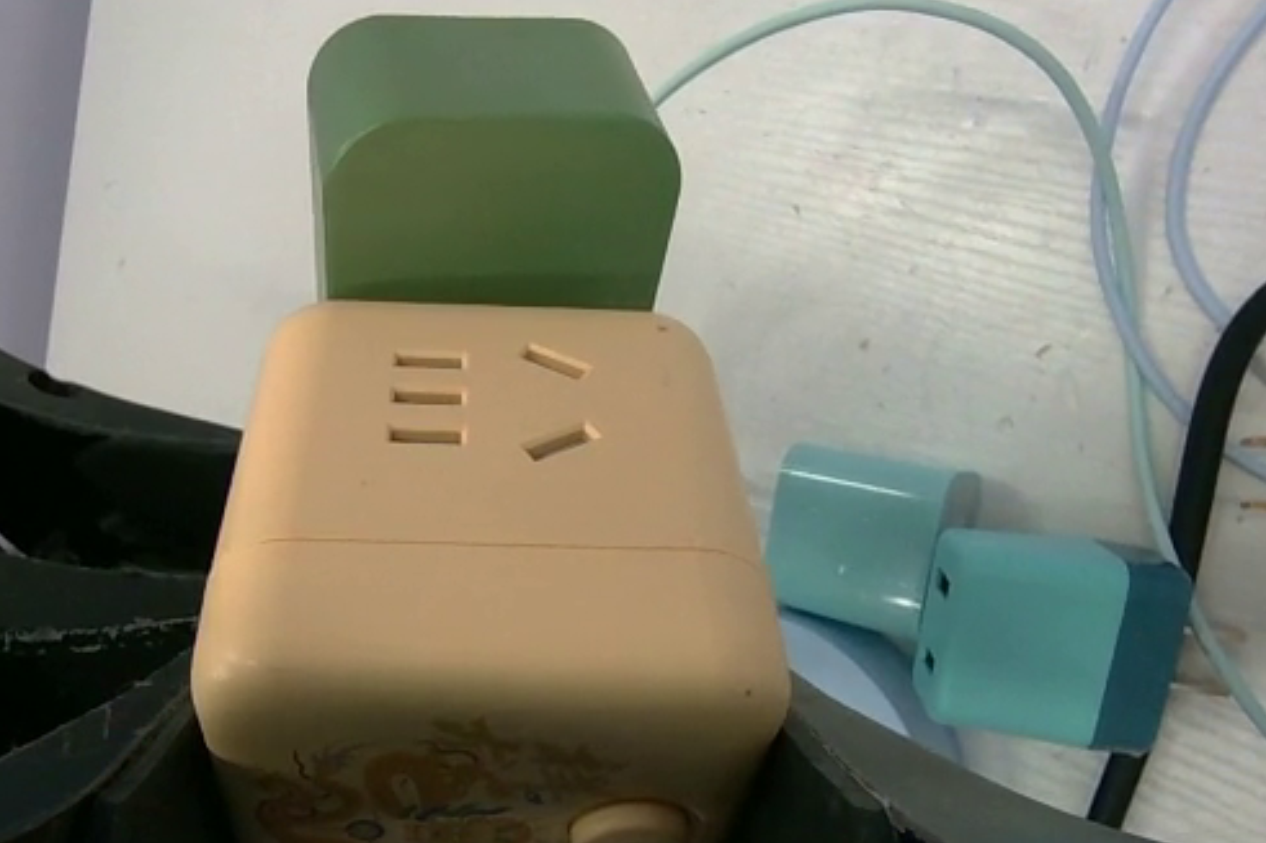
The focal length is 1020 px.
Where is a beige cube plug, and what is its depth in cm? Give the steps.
Position in the image: (491, 671)
Edges: (205, 607), (775, 615)
Size in pixels = √((775 − 205)² + (615 − 607)²) = 570 px
Actual size ≈ 5.3 cm
Depth = focal length × actual size / size in pixels = 1020 × 5.3 / 570 = 9.5 cm
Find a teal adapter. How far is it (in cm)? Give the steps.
Position in the image: (1048, 632)
Edges: (1034, 736), (1067, 538)
Size in pixels = √((1067 − 1034)² + (736 − 538)²) = 201 px
Actual size ≈ 4.2 cm
Depth = focal length × actual size / size in pixels = 1020 × 4.2 / 201 = 21.3 cm
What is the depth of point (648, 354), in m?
0.120
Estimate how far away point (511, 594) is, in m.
0.093
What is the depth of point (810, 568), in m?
0.252
